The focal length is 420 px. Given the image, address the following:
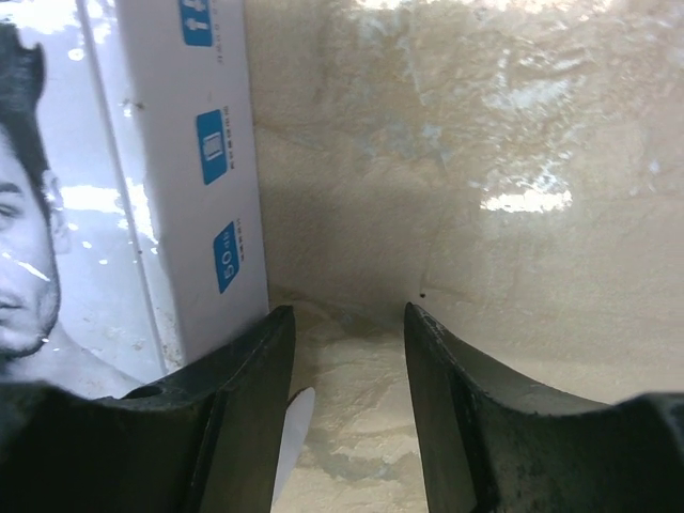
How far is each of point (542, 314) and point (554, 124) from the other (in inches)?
2.51

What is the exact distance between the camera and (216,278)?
117 millimetres

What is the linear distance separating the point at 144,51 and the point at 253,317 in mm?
89

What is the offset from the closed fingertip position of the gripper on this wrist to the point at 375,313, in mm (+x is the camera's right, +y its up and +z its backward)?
(11, 0, -4)

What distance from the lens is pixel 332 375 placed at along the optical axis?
0.554 feet

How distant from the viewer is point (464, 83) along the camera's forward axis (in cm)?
11.7

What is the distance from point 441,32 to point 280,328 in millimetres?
93

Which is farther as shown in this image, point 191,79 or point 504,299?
point 504,299

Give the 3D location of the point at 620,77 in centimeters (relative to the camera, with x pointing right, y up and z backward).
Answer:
(7.2, 5.0, -11.1)

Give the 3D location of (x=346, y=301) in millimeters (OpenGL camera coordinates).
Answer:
(-1, -14, -153)

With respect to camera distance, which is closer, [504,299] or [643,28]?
[643,28]

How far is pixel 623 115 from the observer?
115 millimetres

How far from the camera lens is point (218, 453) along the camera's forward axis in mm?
68

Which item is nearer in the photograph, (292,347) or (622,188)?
(622,188)

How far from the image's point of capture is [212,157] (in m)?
0.108

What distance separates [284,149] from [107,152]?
0.057 metres

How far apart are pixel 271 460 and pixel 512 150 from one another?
0.362 feet

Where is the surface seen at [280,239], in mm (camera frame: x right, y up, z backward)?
(-24, 8, -145)

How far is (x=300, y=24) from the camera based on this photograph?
0.115 meters

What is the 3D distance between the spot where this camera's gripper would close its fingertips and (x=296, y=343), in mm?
28

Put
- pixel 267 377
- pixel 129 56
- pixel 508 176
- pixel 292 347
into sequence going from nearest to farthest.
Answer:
pixel 129 56, pixel 267 377, pixel 508 176, pixel 292 347

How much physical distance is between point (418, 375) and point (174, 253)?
7.1 centimetres

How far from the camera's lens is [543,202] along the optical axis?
0.421ft

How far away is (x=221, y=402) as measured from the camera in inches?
2.75

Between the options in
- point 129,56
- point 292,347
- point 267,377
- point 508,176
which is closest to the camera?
point 129,56

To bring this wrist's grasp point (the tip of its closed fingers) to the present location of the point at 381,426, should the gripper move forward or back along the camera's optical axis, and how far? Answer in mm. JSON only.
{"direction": "forward", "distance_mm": 29}

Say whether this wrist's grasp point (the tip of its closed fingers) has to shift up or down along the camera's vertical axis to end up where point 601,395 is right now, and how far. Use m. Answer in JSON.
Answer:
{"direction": "down", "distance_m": 0.032}
